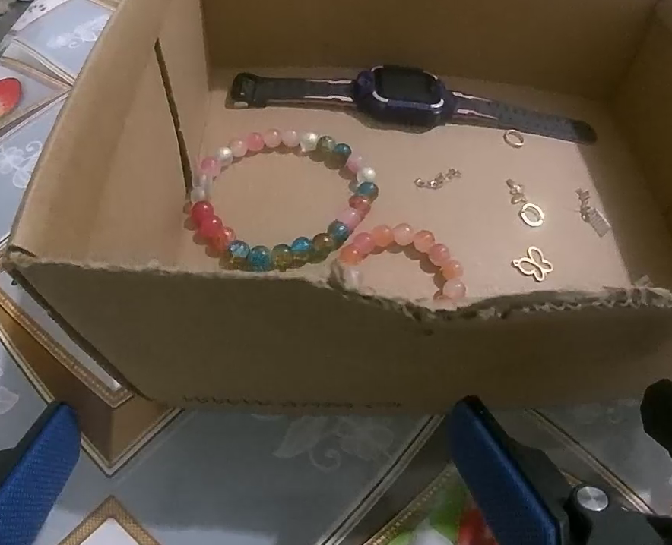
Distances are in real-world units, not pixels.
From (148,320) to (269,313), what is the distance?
0.089ft

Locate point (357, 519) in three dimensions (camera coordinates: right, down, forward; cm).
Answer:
(1.1, 9.2, 15.7)

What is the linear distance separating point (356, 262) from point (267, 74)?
147mm

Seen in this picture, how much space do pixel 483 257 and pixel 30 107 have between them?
29.1 cm

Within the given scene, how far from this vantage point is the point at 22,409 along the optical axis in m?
0.159

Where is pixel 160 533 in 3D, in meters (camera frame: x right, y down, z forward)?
(-0.062, 0.098, 0.145)

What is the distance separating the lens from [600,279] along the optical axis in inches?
8.86

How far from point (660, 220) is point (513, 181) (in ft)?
0.374

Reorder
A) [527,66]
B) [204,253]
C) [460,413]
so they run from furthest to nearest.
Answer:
[527,66] > [204,253] > [460,413]

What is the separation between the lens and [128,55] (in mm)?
128

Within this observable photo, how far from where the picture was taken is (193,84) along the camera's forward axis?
225mm

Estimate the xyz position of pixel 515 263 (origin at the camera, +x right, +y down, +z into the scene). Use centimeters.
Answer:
(9.1, -0.5, 22.4)

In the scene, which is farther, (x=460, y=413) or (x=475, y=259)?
(x=475, y=259)

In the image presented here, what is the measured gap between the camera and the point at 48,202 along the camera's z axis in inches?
3.30

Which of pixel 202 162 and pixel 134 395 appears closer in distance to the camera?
pixel 134 395

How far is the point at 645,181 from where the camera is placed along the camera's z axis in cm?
26.7

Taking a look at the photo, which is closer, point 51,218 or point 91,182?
point 51,218

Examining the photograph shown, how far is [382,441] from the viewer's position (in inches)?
6.82

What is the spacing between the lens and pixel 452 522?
159 mm

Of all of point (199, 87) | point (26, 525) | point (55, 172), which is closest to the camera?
point (26, 525)

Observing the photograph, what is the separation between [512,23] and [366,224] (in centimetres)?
17.3

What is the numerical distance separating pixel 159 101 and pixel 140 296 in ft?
0.378

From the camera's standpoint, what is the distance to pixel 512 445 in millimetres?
89
